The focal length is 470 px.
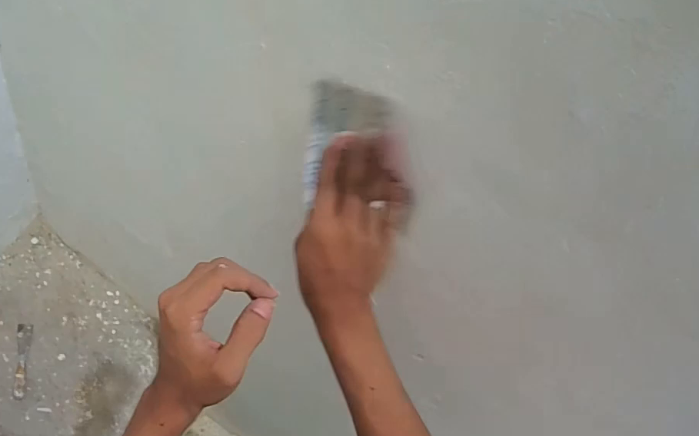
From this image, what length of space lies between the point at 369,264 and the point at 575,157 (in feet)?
0.652

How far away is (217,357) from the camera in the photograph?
0.304 metres

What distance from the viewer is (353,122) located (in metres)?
0.356

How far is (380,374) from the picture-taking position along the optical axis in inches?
16.07

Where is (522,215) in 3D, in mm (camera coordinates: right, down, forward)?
(130, -4, 337)

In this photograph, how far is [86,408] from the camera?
2.676 feet

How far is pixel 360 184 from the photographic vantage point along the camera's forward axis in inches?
14.97

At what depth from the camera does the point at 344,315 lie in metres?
0.408

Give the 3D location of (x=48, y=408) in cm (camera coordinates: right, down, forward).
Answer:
(-61.4, 39.7, 77.9)

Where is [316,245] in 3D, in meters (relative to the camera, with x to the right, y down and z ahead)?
(-0.028, 0.024, 0.401)

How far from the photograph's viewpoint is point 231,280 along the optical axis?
1.045 ft

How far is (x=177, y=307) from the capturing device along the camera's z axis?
303 mm

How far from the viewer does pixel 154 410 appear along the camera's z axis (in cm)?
31.6

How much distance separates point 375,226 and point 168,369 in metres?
0.201
